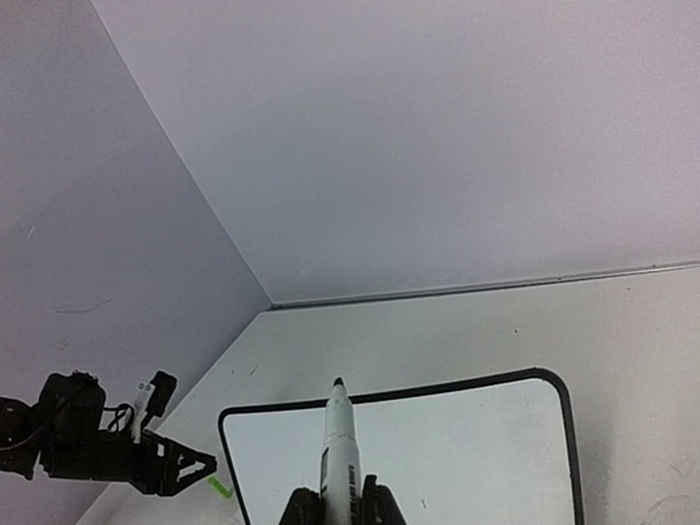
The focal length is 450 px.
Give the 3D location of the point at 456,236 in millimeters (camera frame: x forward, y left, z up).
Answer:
(722, -175, 43)

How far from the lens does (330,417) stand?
0.121 meters

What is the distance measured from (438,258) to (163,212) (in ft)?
1.908

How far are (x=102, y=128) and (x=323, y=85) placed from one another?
49.1 centimetres

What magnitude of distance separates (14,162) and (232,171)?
0.445 meters

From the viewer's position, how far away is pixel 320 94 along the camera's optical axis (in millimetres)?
689

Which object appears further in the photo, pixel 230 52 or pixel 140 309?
pixel 140 309

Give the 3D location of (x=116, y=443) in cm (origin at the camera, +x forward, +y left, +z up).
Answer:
(41.0, 25.0, -19.3)

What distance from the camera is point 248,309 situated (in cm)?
105.7

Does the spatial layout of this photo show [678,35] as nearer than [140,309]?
Yes

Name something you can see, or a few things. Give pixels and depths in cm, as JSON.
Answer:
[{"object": "white marker", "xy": [340, 456], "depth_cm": 10.1}]

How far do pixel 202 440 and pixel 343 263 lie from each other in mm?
432

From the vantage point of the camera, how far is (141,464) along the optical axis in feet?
1.375

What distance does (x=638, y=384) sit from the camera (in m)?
0.402

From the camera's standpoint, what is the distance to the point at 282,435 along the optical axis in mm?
342

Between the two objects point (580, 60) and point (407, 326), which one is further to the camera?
point (407, 326)

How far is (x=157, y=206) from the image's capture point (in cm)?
90.1

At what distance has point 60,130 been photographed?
738mm
